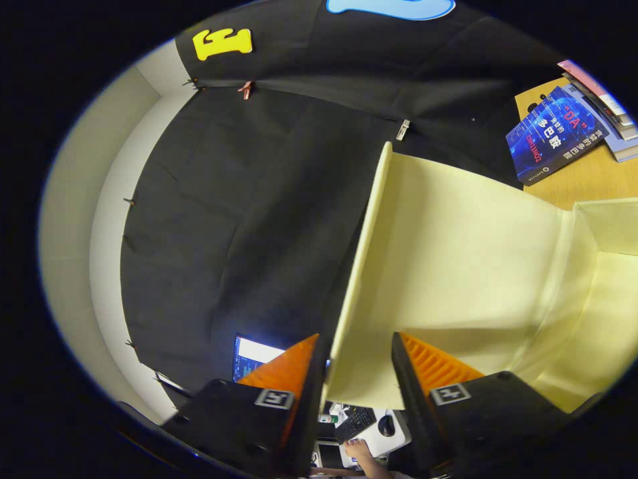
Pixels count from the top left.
Depth estimate for the point at (504,118), please. 0.464 metres
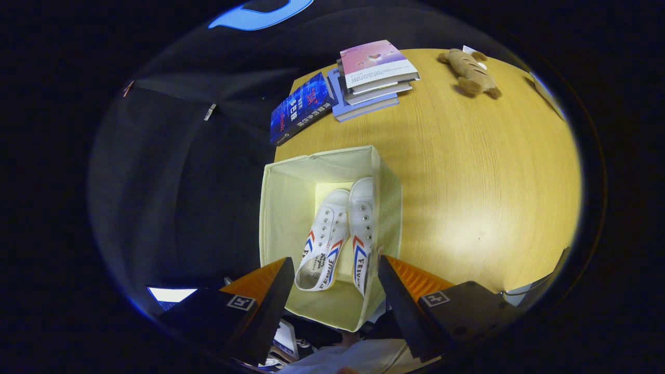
Depth estimate for the wooden bench at (467,171), please. 0.249 metres
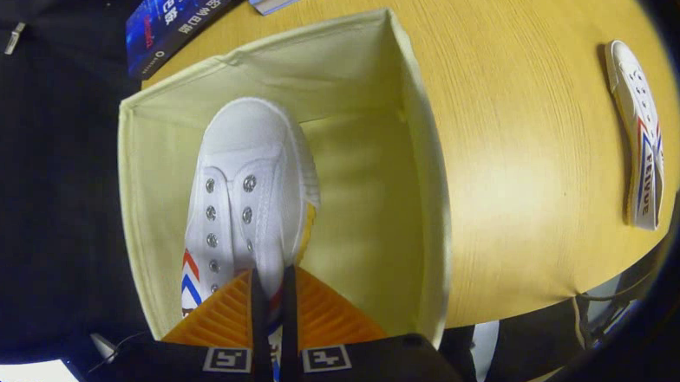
Depth estimate for the dark blue book at (182,2), please. 0.267 metres
